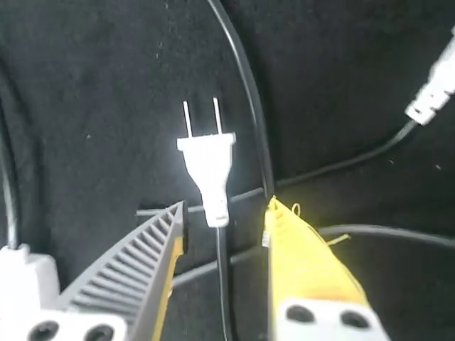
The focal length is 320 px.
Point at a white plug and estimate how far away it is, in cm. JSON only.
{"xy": [207, 153], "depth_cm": 13.2}
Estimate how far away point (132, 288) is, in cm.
8.4
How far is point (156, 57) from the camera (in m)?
0.135
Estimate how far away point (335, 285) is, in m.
0.084
